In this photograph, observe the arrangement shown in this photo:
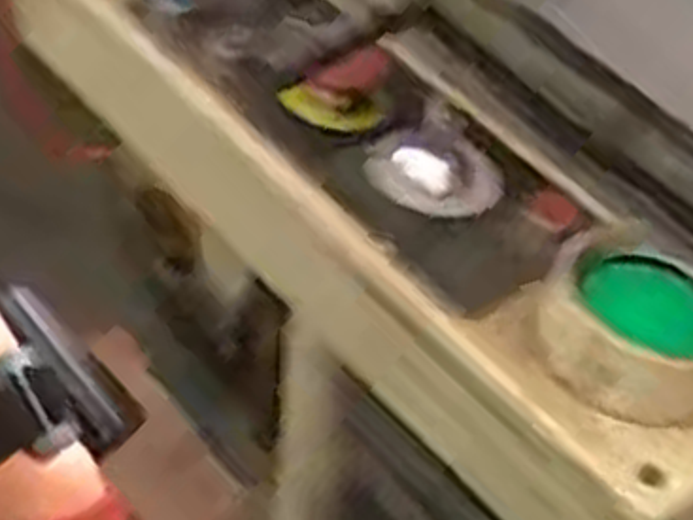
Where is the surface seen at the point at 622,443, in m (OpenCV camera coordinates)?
(0.120, 0.080, 0.627)

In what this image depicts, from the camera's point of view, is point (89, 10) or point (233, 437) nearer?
point (89, 10)

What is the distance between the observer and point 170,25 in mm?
783

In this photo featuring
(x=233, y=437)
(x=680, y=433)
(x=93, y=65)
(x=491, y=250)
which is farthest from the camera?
(x=233, y=437)

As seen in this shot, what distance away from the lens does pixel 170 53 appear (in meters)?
0.78

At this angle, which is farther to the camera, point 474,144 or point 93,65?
point 93,65

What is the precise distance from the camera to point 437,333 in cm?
67.8

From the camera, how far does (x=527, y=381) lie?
64.7 centimetres

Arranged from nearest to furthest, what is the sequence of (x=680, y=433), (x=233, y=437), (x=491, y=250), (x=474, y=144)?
1. (x=680, y=433)
2. (x=491, y=250)
3. (x=474, y=144)
4. (x=233, y=437)

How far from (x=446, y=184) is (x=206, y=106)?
5.67 inches

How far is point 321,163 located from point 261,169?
0.04m

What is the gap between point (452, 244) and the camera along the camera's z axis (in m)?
0.69

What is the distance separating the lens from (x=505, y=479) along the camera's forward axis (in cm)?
70.0

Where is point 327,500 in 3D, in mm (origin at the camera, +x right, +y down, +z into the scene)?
(-19, 226, 1322)

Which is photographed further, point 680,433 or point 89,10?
point 89,10

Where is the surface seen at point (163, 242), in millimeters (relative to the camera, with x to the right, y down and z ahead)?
(-200, -18, 1504)

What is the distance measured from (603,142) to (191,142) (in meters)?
0.26

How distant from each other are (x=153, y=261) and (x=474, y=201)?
0.83 metres

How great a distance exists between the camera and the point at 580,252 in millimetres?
651

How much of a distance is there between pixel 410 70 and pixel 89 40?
200mm

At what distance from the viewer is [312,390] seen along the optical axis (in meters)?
0.94

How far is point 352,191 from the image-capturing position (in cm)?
71.9

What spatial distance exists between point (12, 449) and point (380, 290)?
0.956 ft
